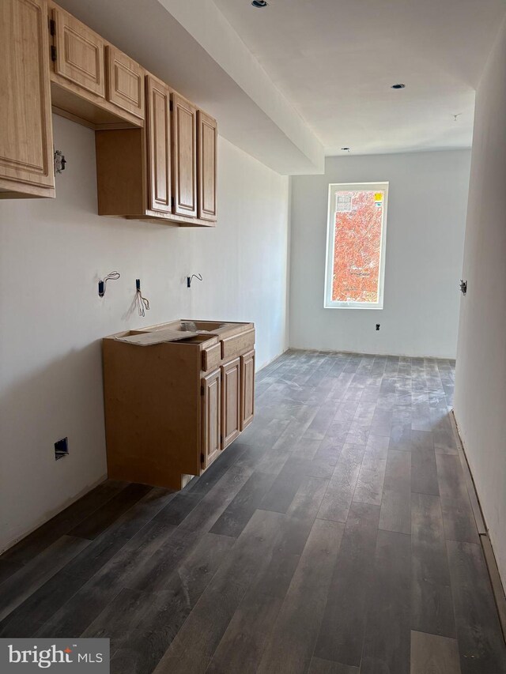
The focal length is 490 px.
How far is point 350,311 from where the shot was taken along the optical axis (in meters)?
7.45

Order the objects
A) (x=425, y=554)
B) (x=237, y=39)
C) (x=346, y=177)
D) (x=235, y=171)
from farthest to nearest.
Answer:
(x=346, y=177)
(x=235, y=171)
(x=237, y=39)
(x=425, y=554)

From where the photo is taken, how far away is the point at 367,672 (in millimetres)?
1686

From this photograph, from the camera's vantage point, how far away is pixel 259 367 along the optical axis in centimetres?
633

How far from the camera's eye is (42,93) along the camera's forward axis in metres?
1.94

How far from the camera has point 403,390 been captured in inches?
213

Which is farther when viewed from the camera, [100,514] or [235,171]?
[235,171]

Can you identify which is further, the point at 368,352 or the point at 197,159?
the point at 368,352

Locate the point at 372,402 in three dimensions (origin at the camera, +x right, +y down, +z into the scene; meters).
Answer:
(1.22, 0.67, 4.95)

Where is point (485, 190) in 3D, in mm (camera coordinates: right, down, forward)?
(1630, -1028, 3428)

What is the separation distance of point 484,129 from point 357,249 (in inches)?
146

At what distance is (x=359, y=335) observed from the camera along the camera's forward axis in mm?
7473

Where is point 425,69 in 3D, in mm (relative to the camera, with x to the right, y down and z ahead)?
(1327, -2059, 3748)

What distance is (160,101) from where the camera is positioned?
9.45ft

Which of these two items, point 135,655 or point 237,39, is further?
point 237,39

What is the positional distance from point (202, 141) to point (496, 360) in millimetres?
2378

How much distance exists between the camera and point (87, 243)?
2842 millimetres

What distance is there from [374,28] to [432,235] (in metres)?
4.19

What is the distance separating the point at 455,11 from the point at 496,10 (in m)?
0.25

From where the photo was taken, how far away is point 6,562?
2.26m

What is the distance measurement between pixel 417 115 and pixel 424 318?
3.01 meters

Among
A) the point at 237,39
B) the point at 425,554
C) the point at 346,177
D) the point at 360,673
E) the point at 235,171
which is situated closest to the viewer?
the point at 360,673

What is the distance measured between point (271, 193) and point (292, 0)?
144 inches
